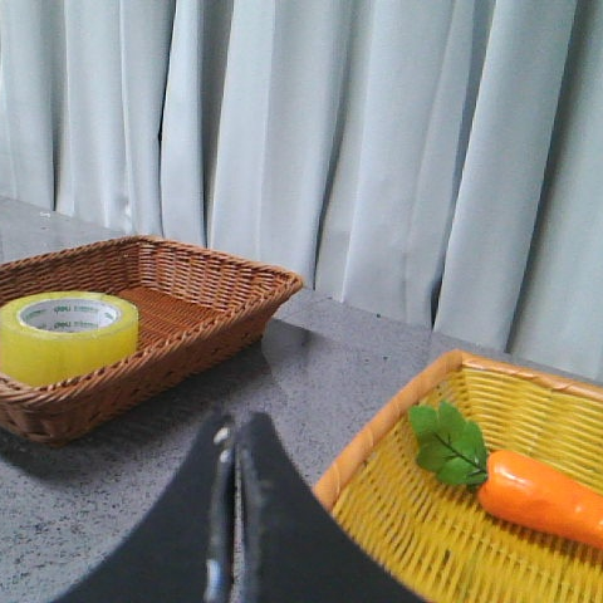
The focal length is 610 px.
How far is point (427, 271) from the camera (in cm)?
67.5
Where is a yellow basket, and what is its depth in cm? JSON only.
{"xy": [425, 528], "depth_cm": 36.3}
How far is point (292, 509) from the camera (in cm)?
7.9
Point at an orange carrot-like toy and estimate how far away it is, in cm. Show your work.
Location: (523, 490)
Endpoints: (502, 517), (535, 460)
Size in pixels = √((535 - 502)² + (517 - 460)²) = 66 px
Physical size ≈ 4.0 cm
Depth = focal length × physical size / size in pixels = 610 × 4.0 / 66 = 37.0 cm
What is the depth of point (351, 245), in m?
0.723
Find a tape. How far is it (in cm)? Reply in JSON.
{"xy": [57, 336], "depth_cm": 45.1}
